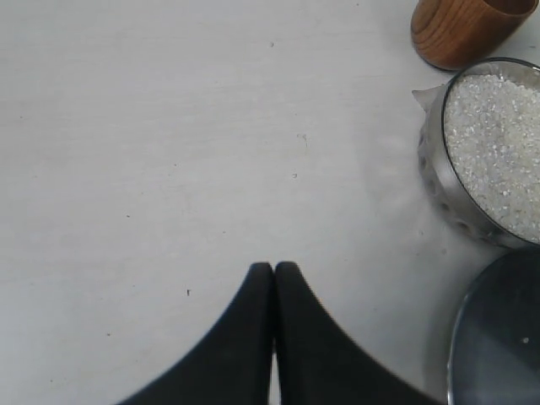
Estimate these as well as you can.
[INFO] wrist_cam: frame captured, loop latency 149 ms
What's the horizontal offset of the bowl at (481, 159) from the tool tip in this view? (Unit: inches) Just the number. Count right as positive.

5.6

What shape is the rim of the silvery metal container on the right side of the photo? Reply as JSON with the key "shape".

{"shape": "round"}

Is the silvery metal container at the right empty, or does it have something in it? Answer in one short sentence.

It has small white grains in it.

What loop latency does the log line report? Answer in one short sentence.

The log line reports a loop latency of 149 ms.

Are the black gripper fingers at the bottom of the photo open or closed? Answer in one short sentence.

The gripper is closed, with its fingers together.

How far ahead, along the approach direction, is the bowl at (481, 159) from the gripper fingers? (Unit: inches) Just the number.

6.8

